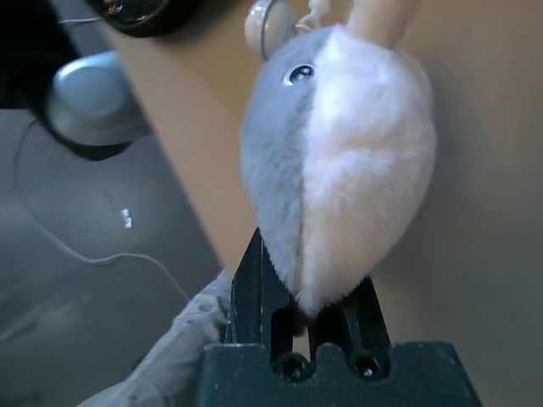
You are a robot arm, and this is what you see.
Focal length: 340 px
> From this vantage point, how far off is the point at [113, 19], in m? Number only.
0.155
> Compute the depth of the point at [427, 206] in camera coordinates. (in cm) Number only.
12.8
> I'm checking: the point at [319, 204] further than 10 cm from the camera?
no
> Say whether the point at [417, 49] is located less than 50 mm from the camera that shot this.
no
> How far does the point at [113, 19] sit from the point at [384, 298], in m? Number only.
0.177
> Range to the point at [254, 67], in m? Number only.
0.144
